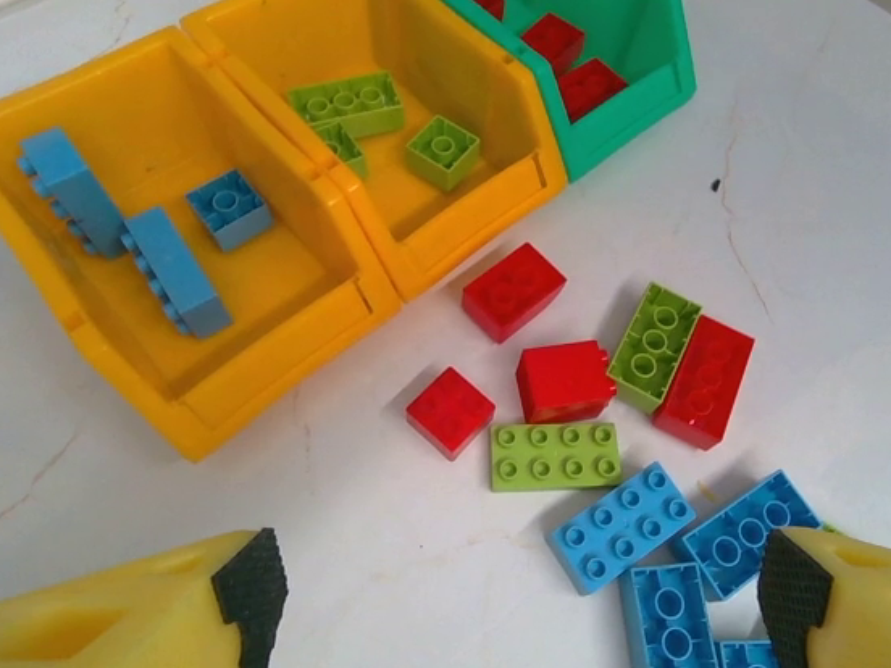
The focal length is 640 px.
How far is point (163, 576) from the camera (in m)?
0.075
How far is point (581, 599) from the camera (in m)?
0.294
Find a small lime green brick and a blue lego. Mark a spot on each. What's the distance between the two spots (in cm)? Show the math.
Small lime green brick: at (444, 149), depth ≈ 37.8 cm
Blue lego: at (644, 510), depth ≈ 29.6 cm
Gap across the image ≈ 21.7 cm
Depth gap = 37.8 - 29.6 = 8.2 cm
Total distance = √(gap across the image² + depth gap²) = √(21.7² + 8.2²) = 23.2 cm
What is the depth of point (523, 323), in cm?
34.3
